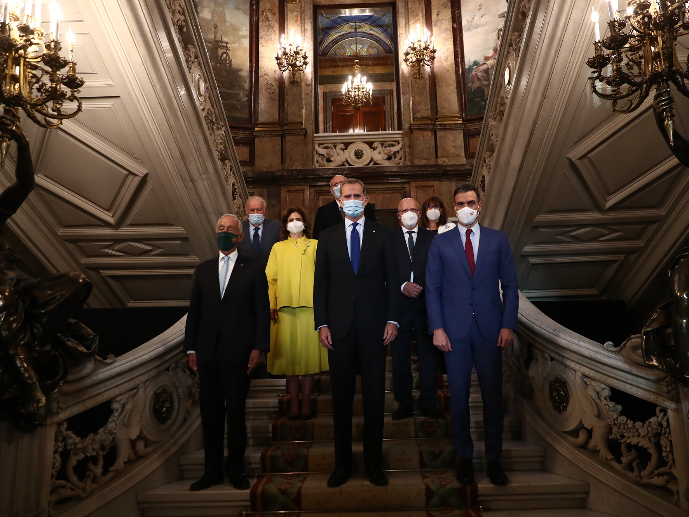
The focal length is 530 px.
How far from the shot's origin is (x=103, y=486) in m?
2.79

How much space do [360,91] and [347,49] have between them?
327 centimetres

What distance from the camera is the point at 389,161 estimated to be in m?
10.0

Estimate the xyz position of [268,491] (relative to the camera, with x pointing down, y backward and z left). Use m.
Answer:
(1.25, -2.86, 0.40)

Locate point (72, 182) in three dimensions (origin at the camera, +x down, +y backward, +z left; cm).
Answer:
(-79, -557, 282)

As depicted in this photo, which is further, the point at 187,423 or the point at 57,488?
the point at 187,423

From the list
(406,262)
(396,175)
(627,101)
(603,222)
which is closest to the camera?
(406,262)

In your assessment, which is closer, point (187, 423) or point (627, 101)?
point (187, 423)

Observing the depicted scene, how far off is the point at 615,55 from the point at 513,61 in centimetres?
179

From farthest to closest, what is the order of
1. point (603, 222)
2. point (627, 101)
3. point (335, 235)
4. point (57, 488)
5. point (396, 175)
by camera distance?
point (396, 175), point (603, 222), point (627, 101), point (335, 235), point (57, 488)

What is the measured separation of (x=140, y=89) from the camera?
15.8 ft

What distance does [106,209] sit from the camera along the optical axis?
5801 millimetres

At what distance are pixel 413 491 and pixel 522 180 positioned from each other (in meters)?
3.45

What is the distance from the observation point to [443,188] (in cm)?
958

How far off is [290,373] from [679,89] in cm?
294

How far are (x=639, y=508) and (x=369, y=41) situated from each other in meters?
12.3

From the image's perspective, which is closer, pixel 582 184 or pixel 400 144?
pixel 582 184

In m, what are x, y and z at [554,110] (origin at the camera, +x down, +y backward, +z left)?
(-1.31, -4.70, -1.86)

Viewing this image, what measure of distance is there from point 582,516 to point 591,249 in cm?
388

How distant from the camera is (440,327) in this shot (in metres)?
3.03

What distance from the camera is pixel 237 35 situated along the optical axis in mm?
10507

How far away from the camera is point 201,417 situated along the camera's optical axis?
3.05 metres

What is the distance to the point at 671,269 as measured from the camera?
248 centimetres
